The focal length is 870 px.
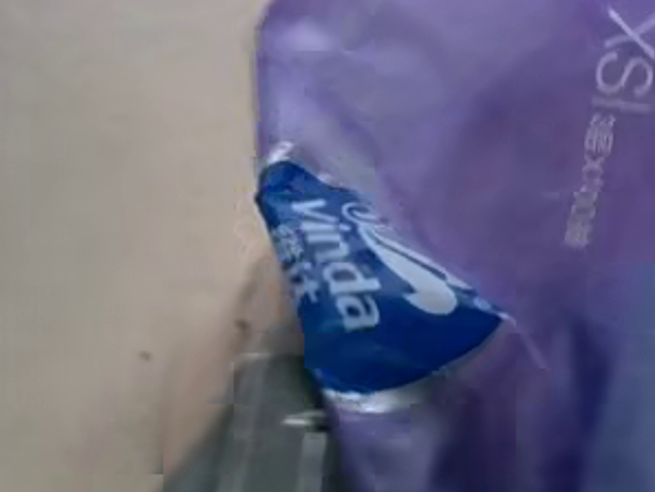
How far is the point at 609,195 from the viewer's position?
3.90 inches

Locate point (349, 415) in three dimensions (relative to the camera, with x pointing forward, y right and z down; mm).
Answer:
(77, 2, 15)

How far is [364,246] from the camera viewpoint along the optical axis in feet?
0.294

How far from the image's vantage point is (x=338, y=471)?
0.071 metres

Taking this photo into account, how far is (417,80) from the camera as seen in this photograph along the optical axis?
0.112 metres

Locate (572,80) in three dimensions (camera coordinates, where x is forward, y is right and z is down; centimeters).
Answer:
(10.9, 3.1, -2.1)

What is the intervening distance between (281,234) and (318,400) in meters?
0.020

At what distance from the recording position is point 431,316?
8.2cm

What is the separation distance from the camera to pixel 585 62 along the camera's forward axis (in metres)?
0.109

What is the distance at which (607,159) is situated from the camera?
103mm

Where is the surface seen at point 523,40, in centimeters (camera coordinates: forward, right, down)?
(11.1, 2.6, -2.7)

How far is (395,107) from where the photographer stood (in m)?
0.111

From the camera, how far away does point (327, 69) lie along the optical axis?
0.112m
